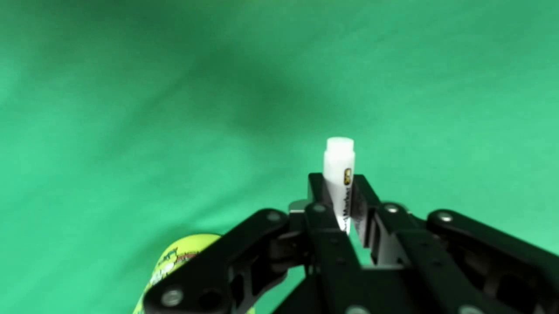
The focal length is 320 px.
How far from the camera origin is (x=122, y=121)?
23.6cm

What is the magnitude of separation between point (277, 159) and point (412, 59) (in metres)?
0.127

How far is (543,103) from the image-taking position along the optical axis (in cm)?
25.9

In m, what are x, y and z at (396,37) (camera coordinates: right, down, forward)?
(0.083, -0.088, 0.232)

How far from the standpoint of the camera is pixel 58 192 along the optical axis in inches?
9.80

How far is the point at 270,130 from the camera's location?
24.7 centimetres

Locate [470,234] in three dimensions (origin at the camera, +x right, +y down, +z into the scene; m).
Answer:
(0.065, 0.026, 0.109)

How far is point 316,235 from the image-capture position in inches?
4.03

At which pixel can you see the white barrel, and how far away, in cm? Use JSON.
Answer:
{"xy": [339, 164], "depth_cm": 15.5}

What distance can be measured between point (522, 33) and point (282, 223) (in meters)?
0.246

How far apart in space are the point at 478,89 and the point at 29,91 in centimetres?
33.0

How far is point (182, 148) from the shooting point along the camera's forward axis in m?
0.246

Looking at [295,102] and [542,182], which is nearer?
[295,102]

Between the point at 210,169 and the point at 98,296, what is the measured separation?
157 millimetres

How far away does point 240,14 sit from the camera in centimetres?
21.9

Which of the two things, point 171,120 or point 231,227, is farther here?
point 231,227

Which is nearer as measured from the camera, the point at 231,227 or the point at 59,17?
the point at 59,17

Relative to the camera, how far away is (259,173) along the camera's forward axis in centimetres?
25.8
